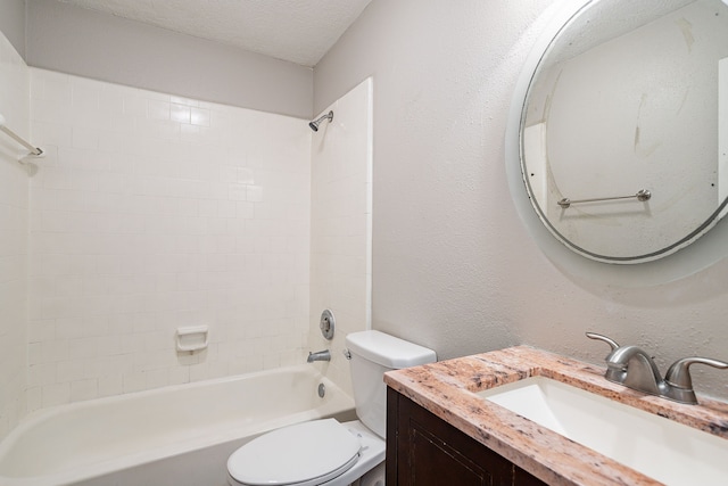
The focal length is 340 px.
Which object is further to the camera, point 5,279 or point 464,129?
point 5,279

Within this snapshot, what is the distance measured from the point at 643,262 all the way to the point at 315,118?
7.23ft

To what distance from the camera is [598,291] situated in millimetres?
854

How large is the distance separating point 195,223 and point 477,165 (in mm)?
1793

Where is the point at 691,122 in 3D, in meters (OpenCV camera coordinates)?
(0.69, -0.25, 0.71)

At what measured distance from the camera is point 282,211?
2449 millimetres

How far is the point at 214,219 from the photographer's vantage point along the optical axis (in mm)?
2225

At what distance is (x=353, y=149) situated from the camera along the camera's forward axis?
195 centimetres

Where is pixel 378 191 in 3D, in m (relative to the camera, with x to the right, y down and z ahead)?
(0.07, -0.27, 1.75)

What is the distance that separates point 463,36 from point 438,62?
5.3 inches

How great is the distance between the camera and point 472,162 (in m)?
1.21

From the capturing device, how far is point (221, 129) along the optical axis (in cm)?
225

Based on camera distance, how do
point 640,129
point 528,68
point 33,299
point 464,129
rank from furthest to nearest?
point 33,299 > point 464,129 > point 528,68 > point 640,129

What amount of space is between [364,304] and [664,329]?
49.9 inches

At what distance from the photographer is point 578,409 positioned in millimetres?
771

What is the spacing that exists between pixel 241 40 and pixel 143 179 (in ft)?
3.57

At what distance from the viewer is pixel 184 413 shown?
2.05 metres

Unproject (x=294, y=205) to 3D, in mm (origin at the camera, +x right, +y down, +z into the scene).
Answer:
(-519, -278, 2492)

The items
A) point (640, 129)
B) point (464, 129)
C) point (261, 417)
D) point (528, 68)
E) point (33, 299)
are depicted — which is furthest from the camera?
point (261, 417)

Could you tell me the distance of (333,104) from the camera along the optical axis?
86.4 inches

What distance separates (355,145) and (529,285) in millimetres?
1268

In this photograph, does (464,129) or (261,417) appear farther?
(261,417)

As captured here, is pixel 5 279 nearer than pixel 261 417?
Yes
